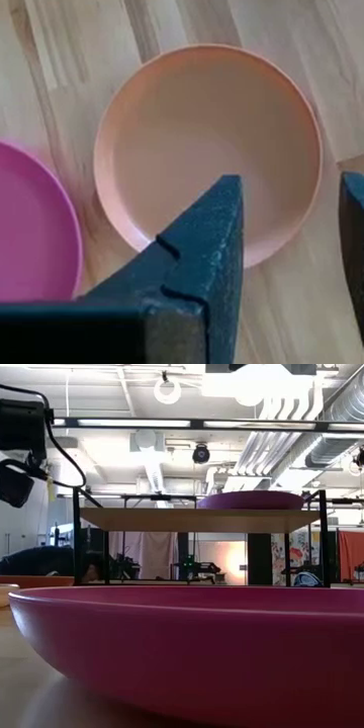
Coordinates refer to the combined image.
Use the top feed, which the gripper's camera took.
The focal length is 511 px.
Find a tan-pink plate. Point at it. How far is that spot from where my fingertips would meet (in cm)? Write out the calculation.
Where the fingertips would meet: at (293, 196), depth: about 10.9 cm
Tan-pink plate: at (203, 146), depth: about 43.2 cm
Ahead = object depth - fingertip depth = 43.2 - 10.9 = 32.3 cm
Right of the fingertips: about -4.5 cm
Down from the fingertips: about 1.3 cm
Straight-line distance = sqrt(ahead^2 + right^2 + down^2) = sqrt(32.3^2 + (-4.5)^2 + 1.3^2) = 32.6 cm
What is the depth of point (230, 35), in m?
0.444
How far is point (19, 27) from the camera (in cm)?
46.0
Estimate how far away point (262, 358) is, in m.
0.407
